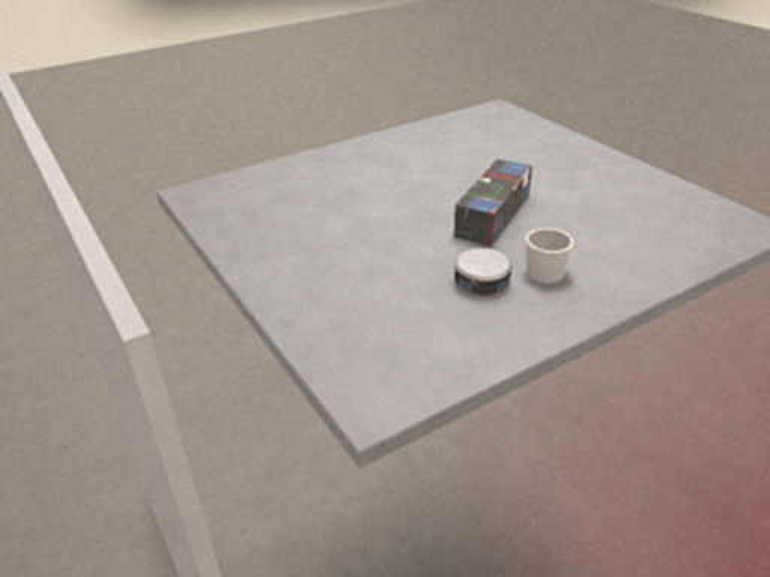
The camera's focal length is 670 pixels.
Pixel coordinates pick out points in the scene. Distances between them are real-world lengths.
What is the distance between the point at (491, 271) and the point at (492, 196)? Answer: approx. 7in
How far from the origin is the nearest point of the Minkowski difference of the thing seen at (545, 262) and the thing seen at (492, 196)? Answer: approx. 3in
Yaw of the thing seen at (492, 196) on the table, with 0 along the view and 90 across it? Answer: approx. 29 degrees
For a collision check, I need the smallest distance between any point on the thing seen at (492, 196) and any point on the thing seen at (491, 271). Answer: approx. 2in
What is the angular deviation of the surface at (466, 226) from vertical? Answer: approx. 0 degrees
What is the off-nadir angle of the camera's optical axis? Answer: approx. 54 degrees
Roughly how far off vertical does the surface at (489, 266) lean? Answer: approx. 90 degrees
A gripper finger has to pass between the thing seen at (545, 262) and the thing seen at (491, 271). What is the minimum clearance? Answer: approx. 1in
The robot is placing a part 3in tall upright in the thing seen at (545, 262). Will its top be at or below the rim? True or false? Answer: false
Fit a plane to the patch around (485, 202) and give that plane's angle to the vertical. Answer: approx. 89 degrees
